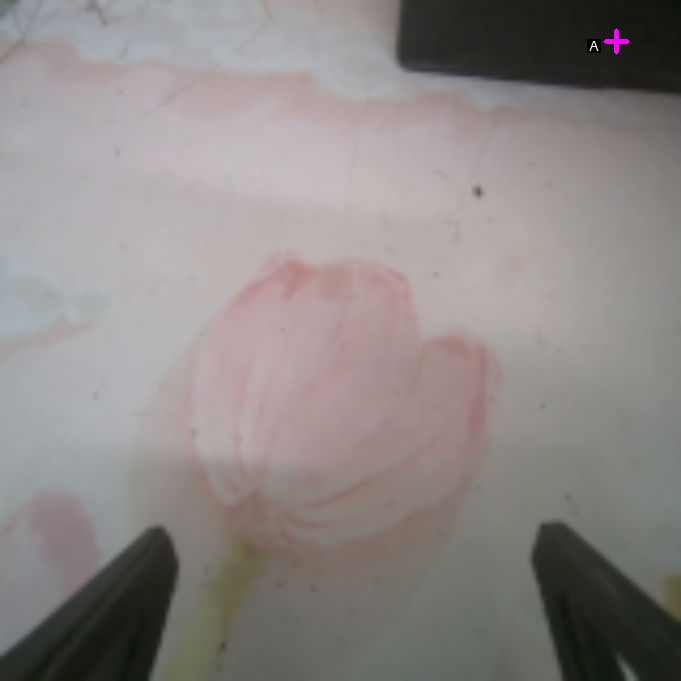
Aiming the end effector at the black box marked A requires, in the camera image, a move up.
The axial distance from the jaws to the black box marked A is 187mm.
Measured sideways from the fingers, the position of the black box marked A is 140mm to the right.
